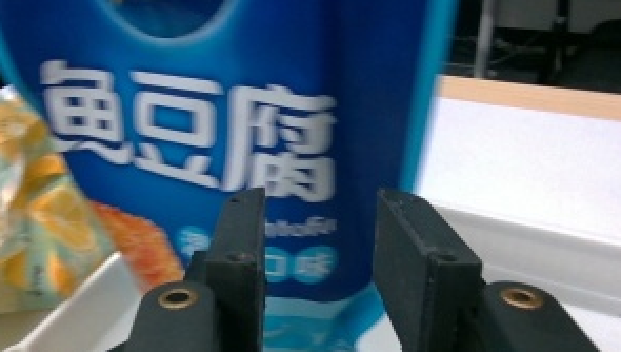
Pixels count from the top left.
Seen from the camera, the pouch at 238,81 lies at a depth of 5.4 in.
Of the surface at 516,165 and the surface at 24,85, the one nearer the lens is the surface at 24,85.
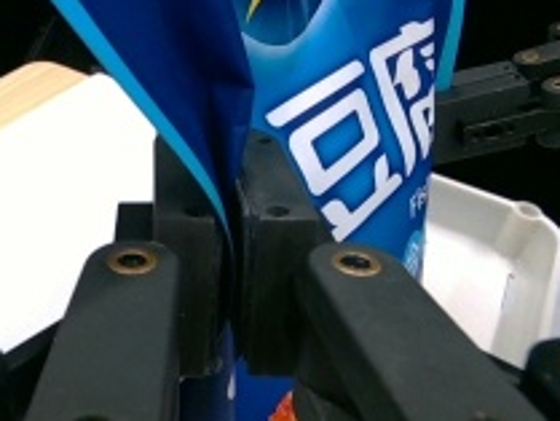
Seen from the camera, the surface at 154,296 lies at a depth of 2.7 in.
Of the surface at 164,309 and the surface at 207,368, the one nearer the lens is the surface at 164,309.
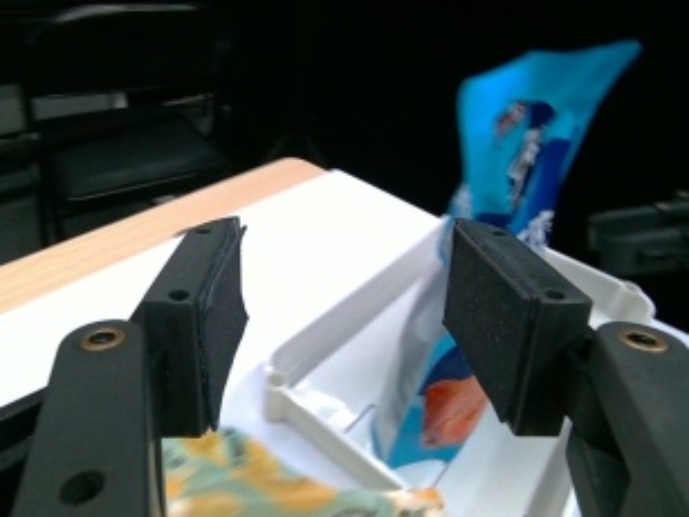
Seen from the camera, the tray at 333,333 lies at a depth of 16.0 in.
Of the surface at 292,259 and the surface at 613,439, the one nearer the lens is the surface at 613,439.
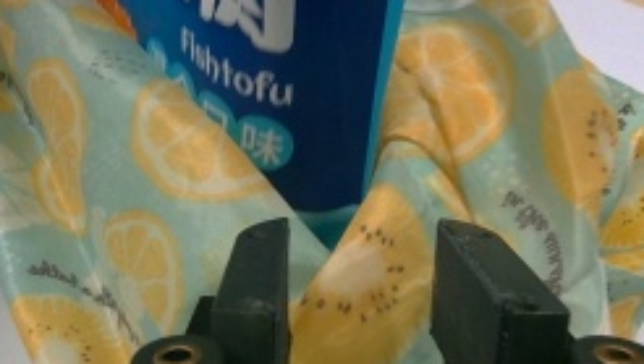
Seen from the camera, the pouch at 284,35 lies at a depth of 5.3 in.
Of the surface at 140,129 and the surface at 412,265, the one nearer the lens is the surface at 412,265.
